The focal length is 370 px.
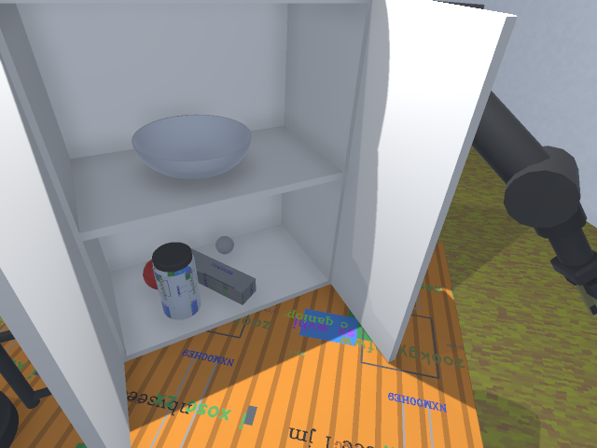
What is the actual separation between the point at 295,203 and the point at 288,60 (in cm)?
29.0

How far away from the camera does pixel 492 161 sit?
504mm

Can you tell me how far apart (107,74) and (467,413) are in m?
0.76

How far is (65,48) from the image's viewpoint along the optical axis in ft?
1.69

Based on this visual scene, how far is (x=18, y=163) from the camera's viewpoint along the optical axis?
30.0cm

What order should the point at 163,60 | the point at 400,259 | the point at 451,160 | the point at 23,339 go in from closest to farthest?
the point at 23,339 → the point at 451,160 → the point at 400,259 → the point at 163,60

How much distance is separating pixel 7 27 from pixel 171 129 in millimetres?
279

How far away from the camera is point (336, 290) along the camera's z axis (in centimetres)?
74.8

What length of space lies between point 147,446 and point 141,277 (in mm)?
327

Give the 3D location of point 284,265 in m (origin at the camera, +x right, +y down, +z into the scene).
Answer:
(-0.029, 0.090, 0.788)

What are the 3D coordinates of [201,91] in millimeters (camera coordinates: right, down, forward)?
(-170, -232, 637)

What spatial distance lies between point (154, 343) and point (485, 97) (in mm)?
597

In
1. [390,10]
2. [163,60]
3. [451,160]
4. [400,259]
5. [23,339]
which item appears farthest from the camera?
[163,60]

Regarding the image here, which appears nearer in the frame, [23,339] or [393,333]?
[23,339]

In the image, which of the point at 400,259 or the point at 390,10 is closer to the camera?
the point at 390,10

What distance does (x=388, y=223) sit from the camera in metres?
0.54

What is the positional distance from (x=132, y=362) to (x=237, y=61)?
54.0 centimetres

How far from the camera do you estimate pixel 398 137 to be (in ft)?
1.56

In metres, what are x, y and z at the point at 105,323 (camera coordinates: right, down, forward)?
(-0.273, 0.141, 0.518)

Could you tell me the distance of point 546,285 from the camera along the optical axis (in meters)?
2.15

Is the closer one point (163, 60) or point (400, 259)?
point (400, 259)

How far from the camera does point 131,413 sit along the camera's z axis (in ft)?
1.76

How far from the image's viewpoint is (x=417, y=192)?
1.528 feet
